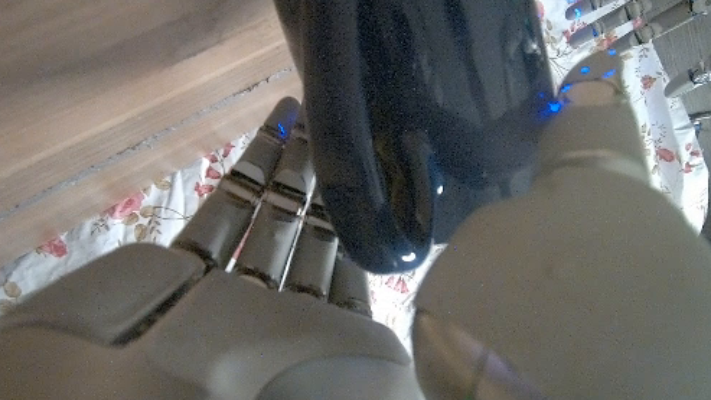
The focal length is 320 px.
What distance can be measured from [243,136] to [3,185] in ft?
1.228

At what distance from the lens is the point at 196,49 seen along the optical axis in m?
0.170

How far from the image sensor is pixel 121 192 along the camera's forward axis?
420 millimetres

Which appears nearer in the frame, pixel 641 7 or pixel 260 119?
pixel 641 7

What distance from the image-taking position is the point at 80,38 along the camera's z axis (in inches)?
4.39

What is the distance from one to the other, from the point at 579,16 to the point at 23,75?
18.61 inches

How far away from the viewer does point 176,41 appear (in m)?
0.151

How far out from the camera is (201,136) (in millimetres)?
369

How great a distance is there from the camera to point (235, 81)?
0.257 metres

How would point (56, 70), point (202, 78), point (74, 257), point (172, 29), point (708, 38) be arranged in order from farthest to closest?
1. point (708, 38)
2. point (74, 257)
3. point (202, 78)
4. point (172, 29)
5. point (56, 70)

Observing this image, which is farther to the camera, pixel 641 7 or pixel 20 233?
pixel 641 7

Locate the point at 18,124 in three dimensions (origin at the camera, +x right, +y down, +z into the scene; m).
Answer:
(-0.150, -0.031, 0.137)

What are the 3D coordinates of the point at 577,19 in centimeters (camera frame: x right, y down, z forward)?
(25.0, -18.7, 38.9)

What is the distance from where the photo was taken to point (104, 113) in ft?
0.576

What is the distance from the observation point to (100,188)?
329mm

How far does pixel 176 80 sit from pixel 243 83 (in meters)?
0.084

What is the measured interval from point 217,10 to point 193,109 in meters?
0.133

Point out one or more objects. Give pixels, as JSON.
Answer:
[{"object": "mug", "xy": [433, 75]}]
